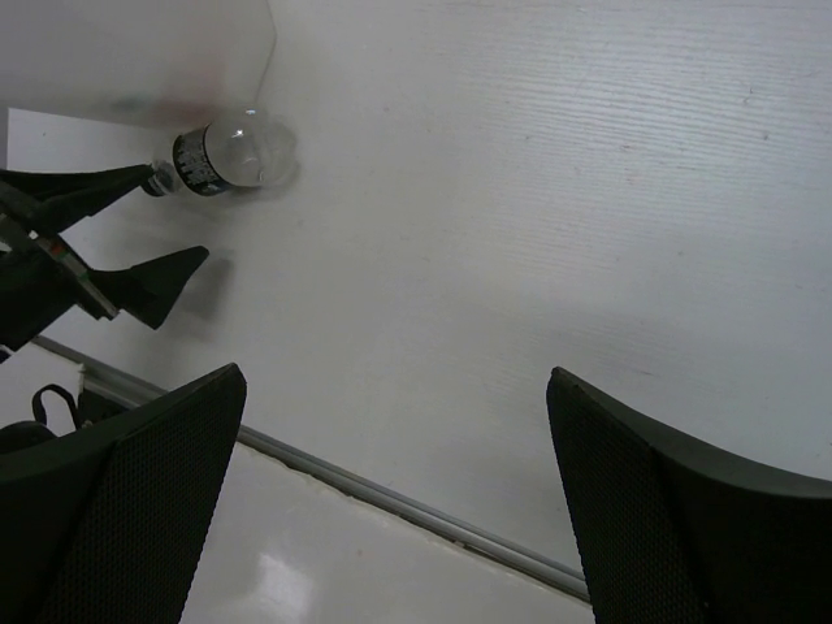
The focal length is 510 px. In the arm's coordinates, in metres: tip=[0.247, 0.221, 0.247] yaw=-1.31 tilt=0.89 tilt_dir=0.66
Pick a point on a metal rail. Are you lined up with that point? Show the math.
Metal rail: at (390, 501)
Going straight down, the gripper lands at: (554, 318)
Gap right in the image ≈ -0.132 m
Gap up in the image ≈ -0.162 m
Image right, in the arm's axes = (cos(yaw), sin(yaw)) = (cos(-1.31), sin(-1.31)) = (0.258, -0.966)
Image up, in the arm's axes = (-sin(yaw), cos(yaw)) = (0.966, 0.258)
Move = gap right * image right + gap up * image up = -0.132 * (0.258, -0.966) + (-0.162) * (0.966, 0.258) = (-0.191, 0.086) m
Target = tip + move = (0.247, 0.221) + (-0.191, 0.086) = (0.056, 0.307) m
Distance to move = sqrt((-0.191)^2 + 0.086^2) = 0.209 m
Lined up (within 0.02 m)? 0.209 >= 0.02, so no
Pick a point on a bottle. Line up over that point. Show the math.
Bottle: at (228, 156)
Going straight down, the gripper lands at: (554, 318)
Gap right in the image ≈ -0.253 m
Gap up in the image ≈ 0.125 m
Image right, in the arm's axes = (cos(yaw), sin(yaw)) = (cos(-1.31), sin(-1.31)) = (0.258, -0.966)
Image up, in the arm's axes = (-sin(yaw), cos(yaw)) = (0.966, 0.258)
Move = gap right * image right + gap up * image up = -0.253 * (0.258, -0.966) + 0.125 * (0.966, 0.258) = (0.055, 0.277) m
Target = tip + move = (0.247, 0.221) + (0.055, 0.277) = (0.302, 0.498) m
Distance to move = sqrt(0.055^2 + 0.277^2) = 0.282 m
Lined up already (within 0.02 m)? 0.282 >= 0.02, so no
